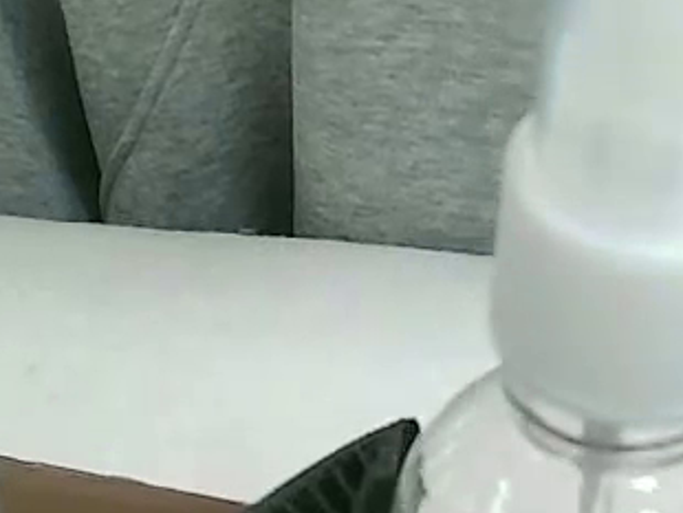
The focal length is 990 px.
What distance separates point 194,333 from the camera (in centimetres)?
27.4

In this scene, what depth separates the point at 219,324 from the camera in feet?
0.904

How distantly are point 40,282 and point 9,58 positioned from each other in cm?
9.4

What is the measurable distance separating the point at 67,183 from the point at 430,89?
15.9cm

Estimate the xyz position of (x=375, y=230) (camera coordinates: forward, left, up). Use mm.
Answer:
(304, -10, 8)

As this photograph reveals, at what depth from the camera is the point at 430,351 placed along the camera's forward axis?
0.845 ft

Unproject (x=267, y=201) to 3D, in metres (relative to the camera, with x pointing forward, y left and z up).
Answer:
(0.355, 0.025, 0.019)

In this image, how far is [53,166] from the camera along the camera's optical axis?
0.373 meters

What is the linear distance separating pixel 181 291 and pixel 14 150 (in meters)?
0.111

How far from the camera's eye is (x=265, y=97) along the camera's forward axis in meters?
0.332

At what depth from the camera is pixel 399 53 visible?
0.272 m

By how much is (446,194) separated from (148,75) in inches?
4.37

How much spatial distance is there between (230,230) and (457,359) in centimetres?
13.0

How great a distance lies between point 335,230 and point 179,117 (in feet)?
0.230

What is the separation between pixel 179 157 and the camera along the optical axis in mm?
349

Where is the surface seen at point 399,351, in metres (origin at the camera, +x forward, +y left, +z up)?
(0.259, -0.015, -0.025)

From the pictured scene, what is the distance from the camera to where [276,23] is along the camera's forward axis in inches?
12.29

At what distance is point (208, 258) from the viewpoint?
1.005ft
